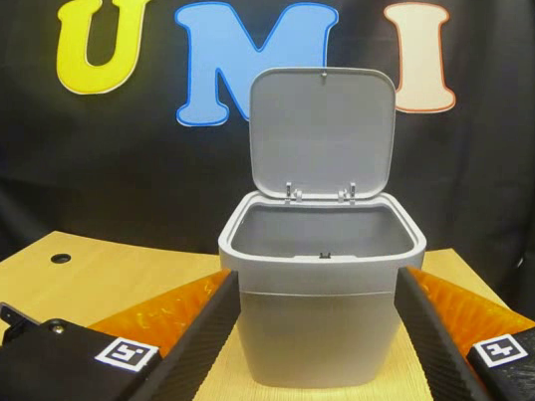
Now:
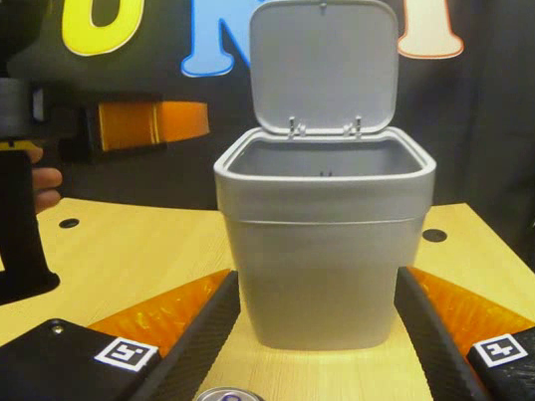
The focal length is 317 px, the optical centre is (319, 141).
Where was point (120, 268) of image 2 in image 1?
[116, 308]
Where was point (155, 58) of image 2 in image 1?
[151, 103]
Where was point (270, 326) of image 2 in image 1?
[267, 369]
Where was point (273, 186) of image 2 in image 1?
[274, 266]
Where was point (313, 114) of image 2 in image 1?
[309, 180]
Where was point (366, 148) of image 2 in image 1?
[359, 212]
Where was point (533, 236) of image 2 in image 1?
[517, 277]
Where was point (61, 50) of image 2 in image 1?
[55, 86]
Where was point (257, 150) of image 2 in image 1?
[255, 214]
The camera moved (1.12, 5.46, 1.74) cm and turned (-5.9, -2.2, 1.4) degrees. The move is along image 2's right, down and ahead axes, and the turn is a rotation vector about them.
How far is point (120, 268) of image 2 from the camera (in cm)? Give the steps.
Same point in image 1: (116, 308)
Lens distortion: too large to triangulate
Depth by eye ≈ 44.5 cm
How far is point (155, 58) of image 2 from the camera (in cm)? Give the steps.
Same point in image 1: (151, 103)
Lens distortion: too large to triangulate
Depth by eye ≈ 61.0 cm
